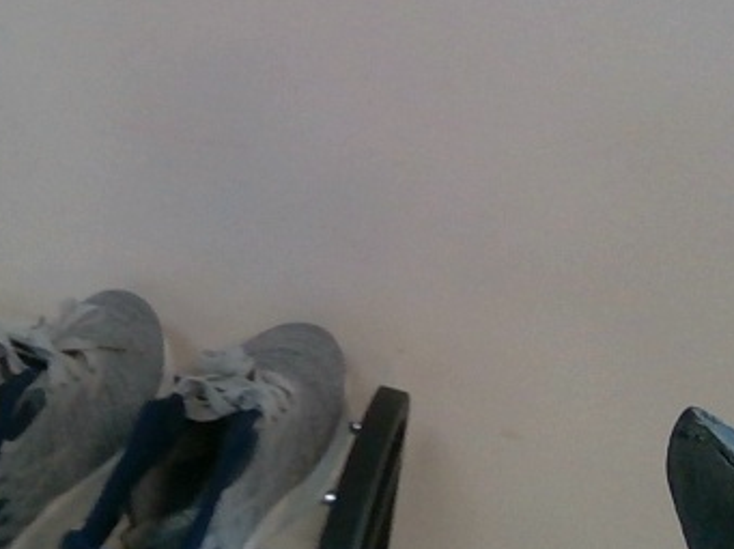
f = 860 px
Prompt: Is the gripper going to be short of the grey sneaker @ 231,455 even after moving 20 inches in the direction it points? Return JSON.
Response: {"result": false}

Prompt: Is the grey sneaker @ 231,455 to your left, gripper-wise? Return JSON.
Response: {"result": true}

